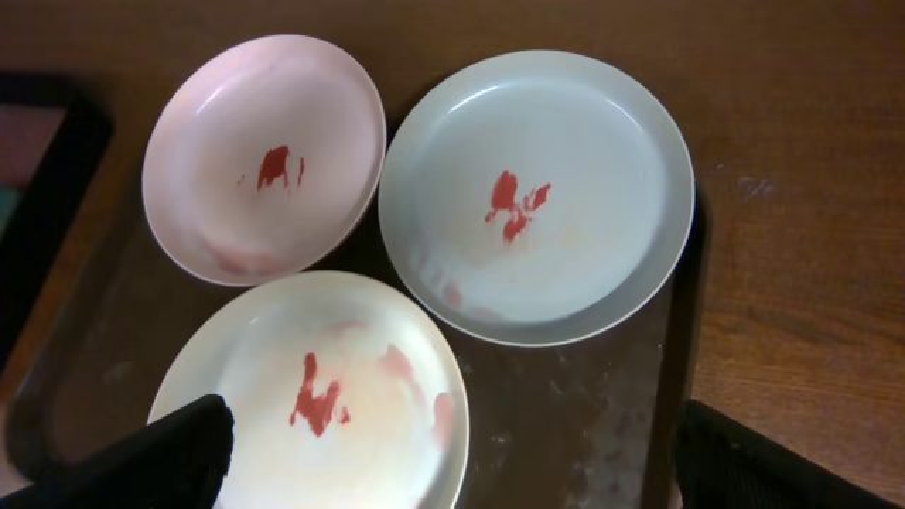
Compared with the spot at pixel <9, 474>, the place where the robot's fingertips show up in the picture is higher.
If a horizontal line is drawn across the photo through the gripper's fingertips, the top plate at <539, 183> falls above it.
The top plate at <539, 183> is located 8.7 inches from the end effector's fingertips.
